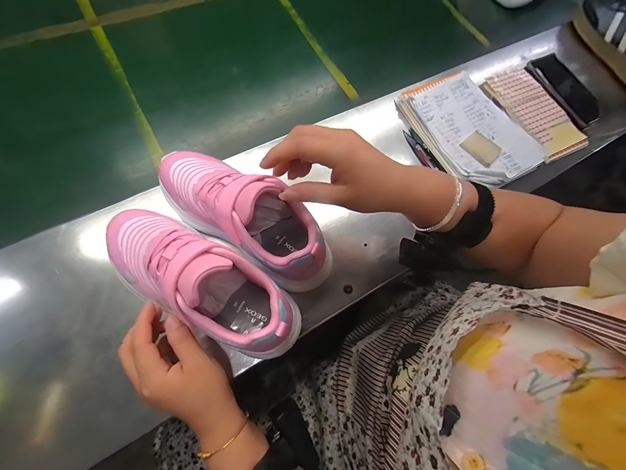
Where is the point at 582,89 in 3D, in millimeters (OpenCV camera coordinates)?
(536, -289, 531)

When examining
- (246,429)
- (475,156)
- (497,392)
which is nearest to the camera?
(497,392)

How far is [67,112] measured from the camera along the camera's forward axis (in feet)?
2.770

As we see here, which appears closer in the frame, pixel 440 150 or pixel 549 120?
pixel 440 150

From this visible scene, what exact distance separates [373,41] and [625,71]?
50.4 centimetres

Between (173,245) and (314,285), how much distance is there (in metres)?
0.157

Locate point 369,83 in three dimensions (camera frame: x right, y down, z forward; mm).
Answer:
(158, -423, 746)

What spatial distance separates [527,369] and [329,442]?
28.3 centimetres

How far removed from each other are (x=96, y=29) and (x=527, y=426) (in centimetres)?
75.6

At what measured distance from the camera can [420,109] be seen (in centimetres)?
44.1

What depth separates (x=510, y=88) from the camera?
48.8 centimetres

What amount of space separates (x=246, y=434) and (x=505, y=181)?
0.474 metres

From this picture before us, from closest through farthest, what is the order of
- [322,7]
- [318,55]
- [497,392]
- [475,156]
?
[497,392], [475,156], [318,55], [322,7]

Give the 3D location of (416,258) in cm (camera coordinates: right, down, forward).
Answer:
(11.4, 2.6, 29.5)

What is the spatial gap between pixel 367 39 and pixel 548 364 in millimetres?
758

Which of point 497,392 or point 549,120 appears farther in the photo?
point 549,120

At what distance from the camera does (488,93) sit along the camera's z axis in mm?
479

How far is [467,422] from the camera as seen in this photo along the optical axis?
17.6 cm

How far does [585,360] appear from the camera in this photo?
150 millimetres

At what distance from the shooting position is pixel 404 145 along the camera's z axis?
43.0 cm

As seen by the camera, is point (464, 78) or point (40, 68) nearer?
point (464, 78)

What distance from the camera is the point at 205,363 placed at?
9.80 inches

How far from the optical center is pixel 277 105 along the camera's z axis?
46.6cm
